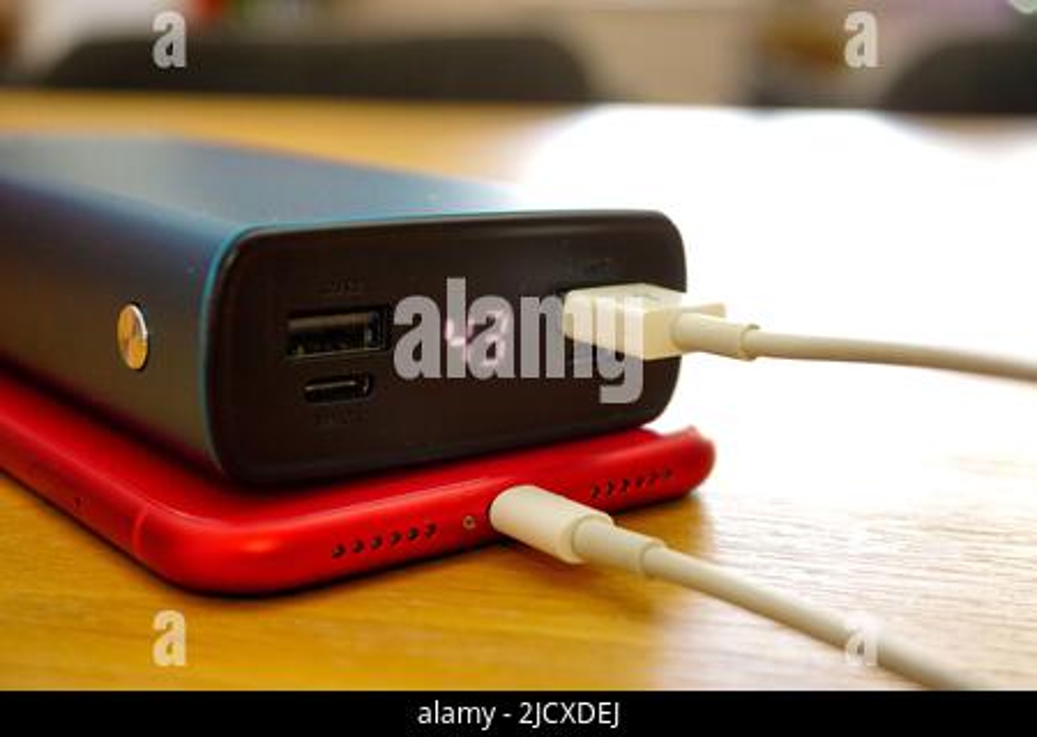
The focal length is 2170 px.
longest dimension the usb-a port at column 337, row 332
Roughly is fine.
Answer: approximately 12 mm
